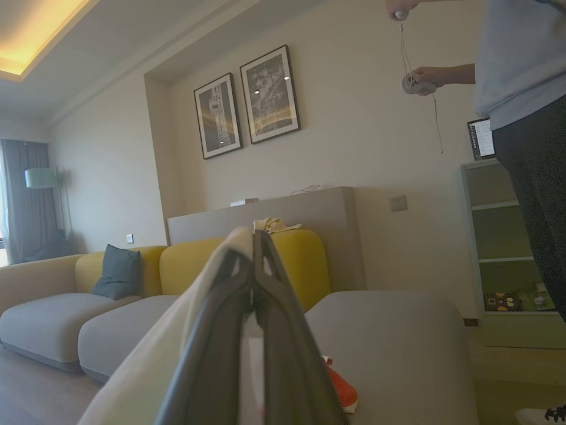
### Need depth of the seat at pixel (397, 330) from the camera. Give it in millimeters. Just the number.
867

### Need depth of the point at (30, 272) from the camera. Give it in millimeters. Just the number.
2073

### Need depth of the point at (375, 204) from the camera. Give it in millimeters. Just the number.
1708

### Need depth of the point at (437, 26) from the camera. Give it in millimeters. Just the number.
1530

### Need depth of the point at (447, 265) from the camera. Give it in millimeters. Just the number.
1560

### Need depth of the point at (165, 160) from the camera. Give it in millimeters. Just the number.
2241

